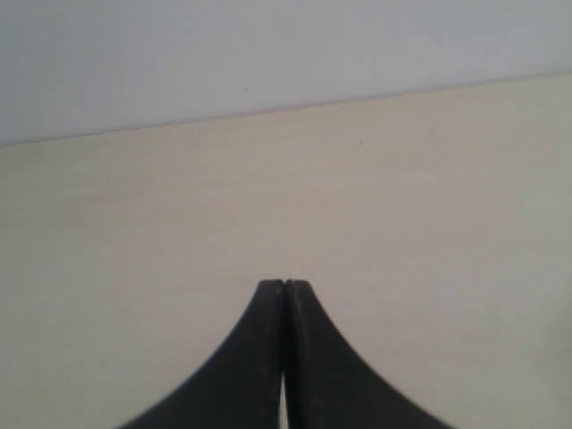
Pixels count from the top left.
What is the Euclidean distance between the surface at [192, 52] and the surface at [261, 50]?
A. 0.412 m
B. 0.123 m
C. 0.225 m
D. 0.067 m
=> D.
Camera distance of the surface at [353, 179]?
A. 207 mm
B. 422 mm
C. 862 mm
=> B.
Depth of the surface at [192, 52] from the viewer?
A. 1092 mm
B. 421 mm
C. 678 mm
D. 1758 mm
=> B.
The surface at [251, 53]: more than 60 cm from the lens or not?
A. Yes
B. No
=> B.
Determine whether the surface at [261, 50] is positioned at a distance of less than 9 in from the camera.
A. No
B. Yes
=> A.
